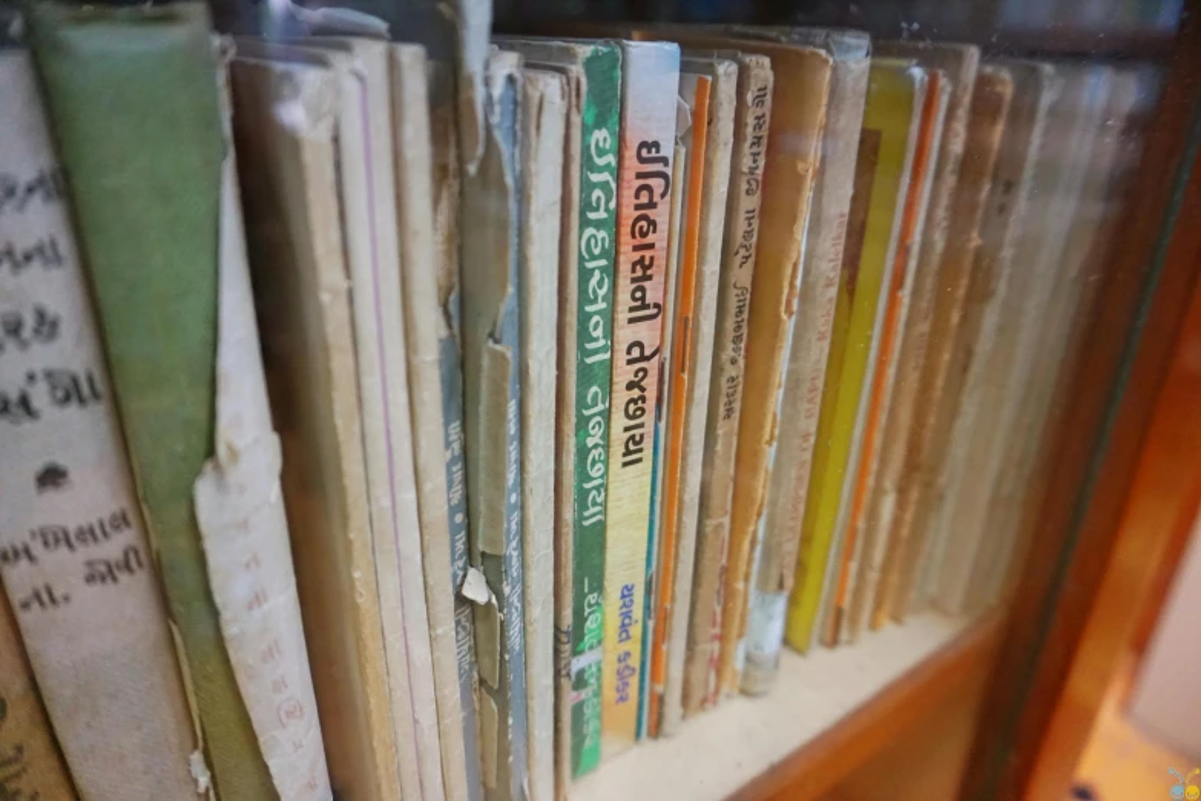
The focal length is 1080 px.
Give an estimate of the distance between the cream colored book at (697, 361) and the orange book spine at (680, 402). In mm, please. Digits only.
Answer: 15
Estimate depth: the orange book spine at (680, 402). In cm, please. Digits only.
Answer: 34.3
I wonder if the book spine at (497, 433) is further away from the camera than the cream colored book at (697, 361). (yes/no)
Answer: No.
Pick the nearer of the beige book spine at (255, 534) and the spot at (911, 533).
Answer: beige book spine at (255, 534)
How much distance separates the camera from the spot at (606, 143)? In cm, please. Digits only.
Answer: 28.5
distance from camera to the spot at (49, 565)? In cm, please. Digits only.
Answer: 24.8
